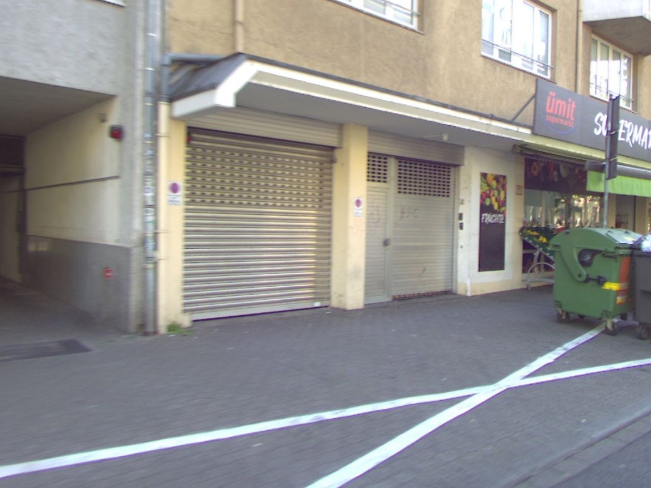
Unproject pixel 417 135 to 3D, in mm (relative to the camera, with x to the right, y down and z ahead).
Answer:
(1716, -1954, 10471)

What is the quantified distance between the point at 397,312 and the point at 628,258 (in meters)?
3.39

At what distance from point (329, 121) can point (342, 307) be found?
2.95m

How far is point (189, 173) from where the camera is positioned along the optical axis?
7819 millimetres

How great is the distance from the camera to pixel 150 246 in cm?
692

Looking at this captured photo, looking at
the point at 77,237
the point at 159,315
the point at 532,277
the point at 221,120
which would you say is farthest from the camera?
the point at 532,277

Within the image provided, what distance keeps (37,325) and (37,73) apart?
2.96 m

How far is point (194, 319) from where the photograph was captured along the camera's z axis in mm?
7932

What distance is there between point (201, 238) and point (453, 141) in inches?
226

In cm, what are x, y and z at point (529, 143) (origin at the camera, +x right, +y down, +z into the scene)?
(417, -197, 1138)

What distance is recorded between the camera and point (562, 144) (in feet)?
37.8

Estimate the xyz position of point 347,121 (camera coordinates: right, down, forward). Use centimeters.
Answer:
(38, -196, 928)

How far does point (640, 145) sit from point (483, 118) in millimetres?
6368

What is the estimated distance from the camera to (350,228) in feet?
30.4

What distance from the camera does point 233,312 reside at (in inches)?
329

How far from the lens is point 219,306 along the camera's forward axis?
8231 mm

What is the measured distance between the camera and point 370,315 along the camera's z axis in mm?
8580

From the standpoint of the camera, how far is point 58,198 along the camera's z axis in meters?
9.49

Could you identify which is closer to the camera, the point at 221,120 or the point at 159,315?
the point at 159,315

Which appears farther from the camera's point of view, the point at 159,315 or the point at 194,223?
the point at 194,223

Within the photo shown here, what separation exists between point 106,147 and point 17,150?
15.2 ft

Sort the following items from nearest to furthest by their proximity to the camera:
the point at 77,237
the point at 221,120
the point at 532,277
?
1. the point at 221,120
2. the point at 77,237
3. the point at 532,277

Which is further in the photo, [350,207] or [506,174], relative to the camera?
[506,174]
